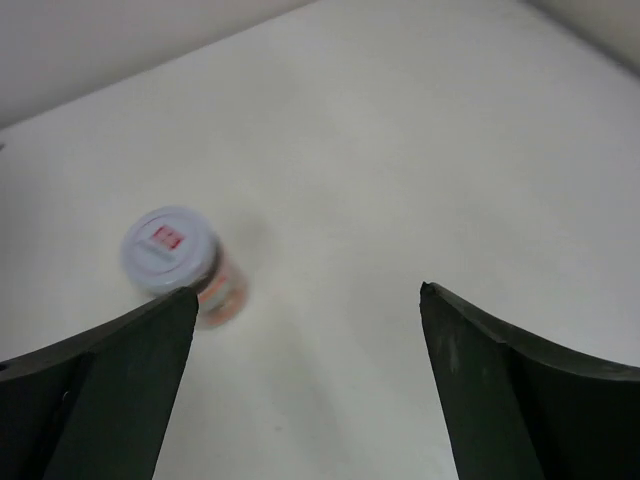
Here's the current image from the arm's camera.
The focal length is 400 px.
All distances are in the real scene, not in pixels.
Q1. How far is pixel 356,76 located from pixel 47,129?
A1. 37.0 cm.

Q2. Seen from the camera, which is farther off, pixel 90,433 or pixel 47,129?
A2. Pixel 47,129.

Q3. How much farther from the viewer is pixel 265,178 than pixel 481,304?
A3. 8.2 cm.

